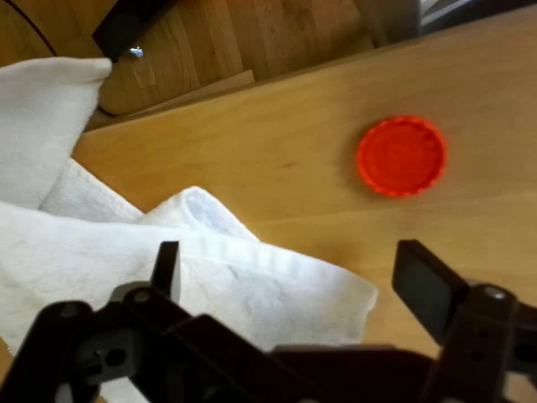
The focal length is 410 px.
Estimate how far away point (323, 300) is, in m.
0.18
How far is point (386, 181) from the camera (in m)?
0.17
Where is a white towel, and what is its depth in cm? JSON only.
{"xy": [50, 239], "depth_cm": 16.6}
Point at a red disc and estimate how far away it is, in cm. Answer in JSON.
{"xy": [403, 146], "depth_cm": 15.9}
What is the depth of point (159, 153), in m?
0.21
